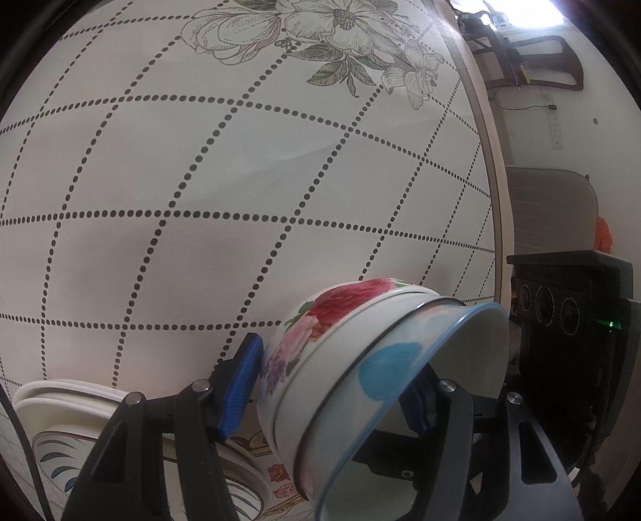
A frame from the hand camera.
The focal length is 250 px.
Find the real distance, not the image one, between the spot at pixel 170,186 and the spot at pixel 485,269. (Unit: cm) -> That's roughly 29.3 centimeters.
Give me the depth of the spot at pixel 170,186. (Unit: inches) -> The depth is 3.6 inches.
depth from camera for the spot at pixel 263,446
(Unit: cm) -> Its depth is about 15.7 centimeters.
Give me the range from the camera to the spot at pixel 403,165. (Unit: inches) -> 5.7 inches from the camera.
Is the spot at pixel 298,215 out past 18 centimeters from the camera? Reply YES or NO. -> NO
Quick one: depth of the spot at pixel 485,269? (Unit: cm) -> Estimated at 23.4 centimeters.
